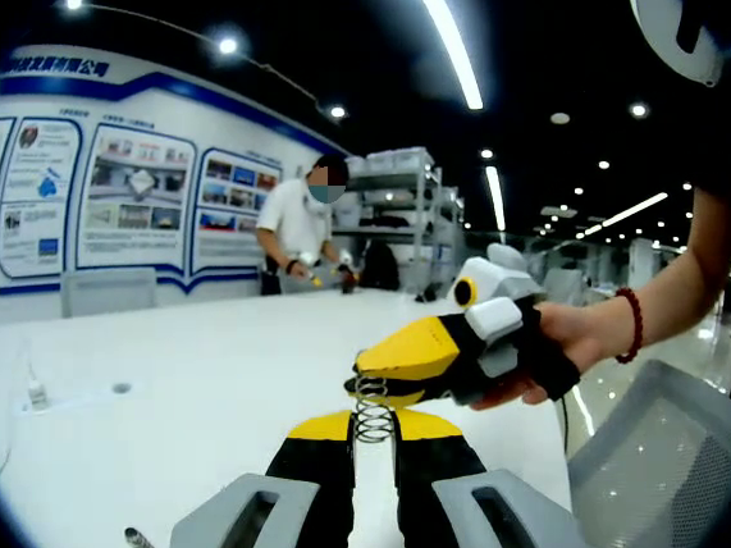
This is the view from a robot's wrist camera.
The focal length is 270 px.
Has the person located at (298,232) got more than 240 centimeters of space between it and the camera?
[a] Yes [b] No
[b] No
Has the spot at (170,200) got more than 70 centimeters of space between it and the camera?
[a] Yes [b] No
[a] Yes
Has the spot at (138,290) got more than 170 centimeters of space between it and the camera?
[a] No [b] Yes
[a] No
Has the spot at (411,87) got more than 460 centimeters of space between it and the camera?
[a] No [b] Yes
[a] No
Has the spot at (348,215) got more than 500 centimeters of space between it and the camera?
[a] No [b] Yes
[a] No
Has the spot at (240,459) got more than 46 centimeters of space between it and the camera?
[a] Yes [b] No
[b] No
